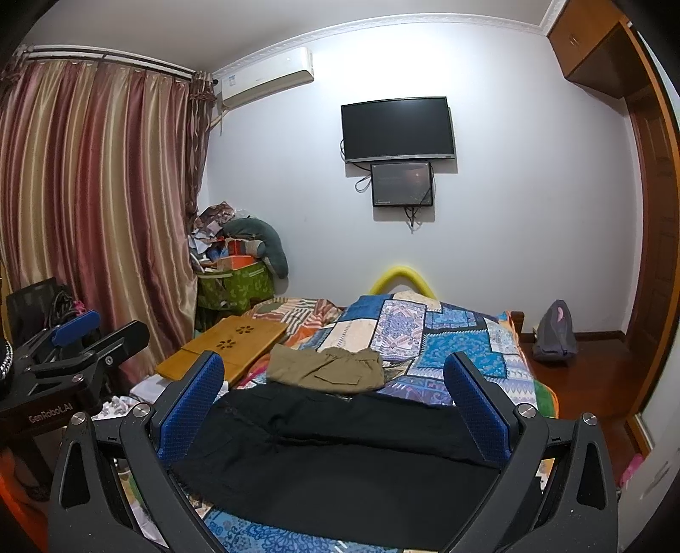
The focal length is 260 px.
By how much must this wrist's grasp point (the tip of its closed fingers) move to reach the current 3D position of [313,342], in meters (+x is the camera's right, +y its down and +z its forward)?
(-0.072, 0.179, 0.799)

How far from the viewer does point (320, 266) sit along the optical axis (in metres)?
1.952

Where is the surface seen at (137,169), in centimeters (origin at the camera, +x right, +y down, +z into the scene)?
(-133.5, -77.8, 130.4)

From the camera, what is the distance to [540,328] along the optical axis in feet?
4.554

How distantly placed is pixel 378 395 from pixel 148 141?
207.8cm

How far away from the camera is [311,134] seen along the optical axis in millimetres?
1690

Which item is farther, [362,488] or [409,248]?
[409,248]

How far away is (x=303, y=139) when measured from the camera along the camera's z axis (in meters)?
1.723

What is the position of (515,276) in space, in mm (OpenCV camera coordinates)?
(1250, -44, 1481)

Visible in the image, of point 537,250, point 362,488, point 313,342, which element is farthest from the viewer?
point 537,250

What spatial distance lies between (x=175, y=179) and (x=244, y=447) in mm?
1979

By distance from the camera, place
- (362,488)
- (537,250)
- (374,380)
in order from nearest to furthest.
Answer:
(362,488) → (374,380) → (537,250)

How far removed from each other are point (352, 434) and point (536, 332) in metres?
1.793

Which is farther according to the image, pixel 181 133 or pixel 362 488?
pixel 181 133

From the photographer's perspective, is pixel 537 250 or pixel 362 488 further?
pixel 537 250

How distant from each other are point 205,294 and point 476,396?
6.479 feet

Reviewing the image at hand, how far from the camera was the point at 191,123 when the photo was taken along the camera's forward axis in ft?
5.493

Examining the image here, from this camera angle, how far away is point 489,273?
1.547 m

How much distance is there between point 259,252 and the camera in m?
1.862

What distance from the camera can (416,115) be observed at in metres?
1.359

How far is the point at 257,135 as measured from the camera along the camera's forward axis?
1.828 meters

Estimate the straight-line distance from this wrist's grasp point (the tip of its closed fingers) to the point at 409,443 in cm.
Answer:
34.1

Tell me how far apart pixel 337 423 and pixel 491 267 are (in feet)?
5.153

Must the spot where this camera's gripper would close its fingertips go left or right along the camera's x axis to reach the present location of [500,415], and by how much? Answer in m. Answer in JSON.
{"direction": "right", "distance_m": 0.056}

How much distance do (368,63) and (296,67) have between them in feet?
1.728

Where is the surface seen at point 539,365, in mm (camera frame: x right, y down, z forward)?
(1364, 544, 1270)

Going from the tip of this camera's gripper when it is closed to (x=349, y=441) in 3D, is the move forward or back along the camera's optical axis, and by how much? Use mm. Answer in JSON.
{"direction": "forward", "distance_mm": 249}
